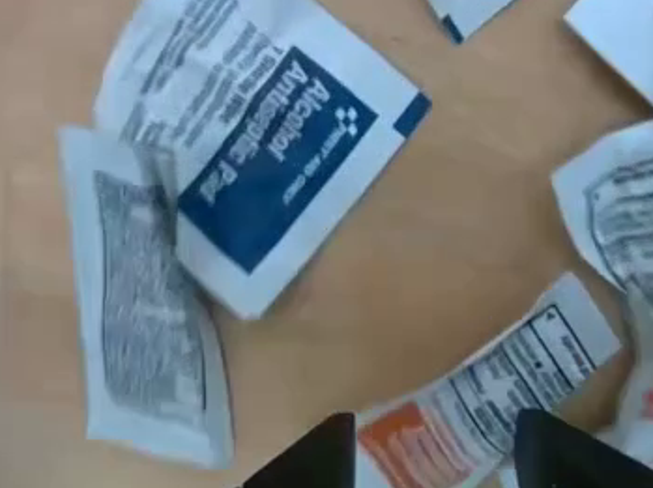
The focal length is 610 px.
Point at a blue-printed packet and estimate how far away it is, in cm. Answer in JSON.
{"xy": [246, 85], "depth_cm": 10.3}
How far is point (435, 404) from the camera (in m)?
0.119
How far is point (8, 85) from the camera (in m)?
0.107
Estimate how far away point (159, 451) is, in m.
0.124
